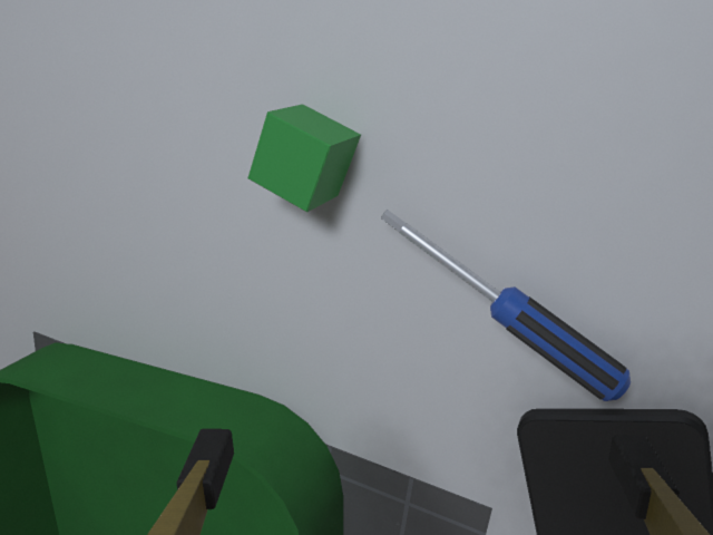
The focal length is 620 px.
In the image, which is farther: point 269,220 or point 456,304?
point 269,220

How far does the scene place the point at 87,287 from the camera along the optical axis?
0.36 m

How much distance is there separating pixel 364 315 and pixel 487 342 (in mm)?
58

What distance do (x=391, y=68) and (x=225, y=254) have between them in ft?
0.42

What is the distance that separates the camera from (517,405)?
10.73 inches

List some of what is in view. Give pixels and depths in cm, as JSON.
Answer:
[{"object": "screwdriver", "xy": [535, 324], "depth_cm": 24.0}, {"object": "cube", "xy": [303, 156], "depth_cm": 24.1}]

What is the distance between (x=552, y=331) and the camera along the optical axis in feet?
0.79

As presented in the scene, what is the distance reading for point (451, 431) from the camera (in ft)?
0.96

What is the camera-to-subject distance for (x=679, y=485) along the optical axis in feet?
0.81

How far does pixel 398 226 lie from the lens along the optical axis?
25.6cm

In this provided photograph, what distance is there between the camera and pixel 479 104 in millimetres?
236

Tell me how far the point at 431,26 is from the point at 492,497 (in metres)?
0.21

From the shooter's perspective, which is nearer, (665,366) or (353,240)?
(665,366)

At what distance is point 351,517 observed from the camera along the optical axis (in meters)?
0.34

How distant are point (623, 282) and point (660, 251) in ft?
0.06

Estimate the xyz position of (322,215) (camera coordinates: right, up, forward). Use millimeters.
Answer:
(-15, 24, 281)

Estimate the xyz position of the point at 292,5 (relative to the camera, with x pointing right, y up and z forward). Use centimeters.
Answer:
(-2.6, 10.8, 25.4)

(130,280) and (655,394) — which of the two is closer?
(655,394)
